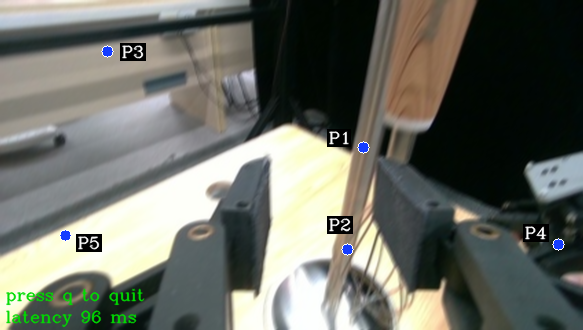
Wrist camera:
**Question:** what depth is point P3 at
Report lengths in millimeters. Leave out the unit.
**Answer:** 1162

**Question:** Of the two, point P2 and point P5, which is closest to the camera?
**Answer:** point P2

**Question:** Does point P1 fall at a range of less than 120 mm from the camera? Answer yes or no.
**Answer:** no

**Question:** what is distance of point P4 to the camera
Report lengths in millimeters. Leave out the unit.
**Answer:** 271

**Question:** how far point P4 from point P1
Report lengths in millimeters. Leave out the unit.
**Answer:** 226

